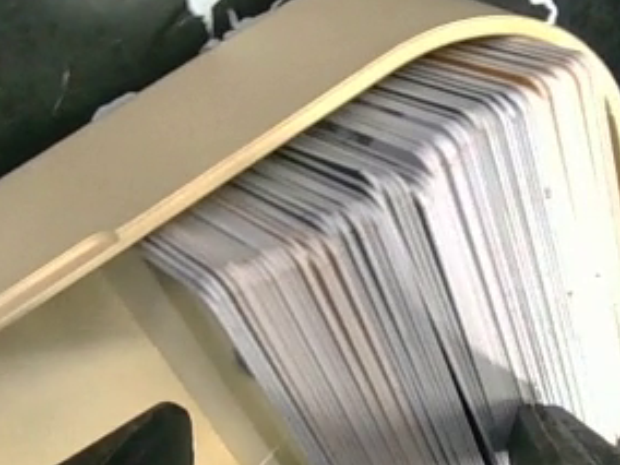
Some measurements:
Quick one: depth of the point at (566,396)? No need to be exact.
14 cm
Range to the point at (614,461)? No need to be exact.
10 cm
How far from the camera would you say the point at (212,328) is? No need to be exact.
11 cm
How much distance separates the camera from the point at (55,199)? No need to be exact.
13 cm
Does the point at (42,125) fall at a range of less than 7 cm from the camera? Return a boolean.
false
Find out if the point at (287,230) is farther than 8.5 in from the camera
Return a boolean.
false
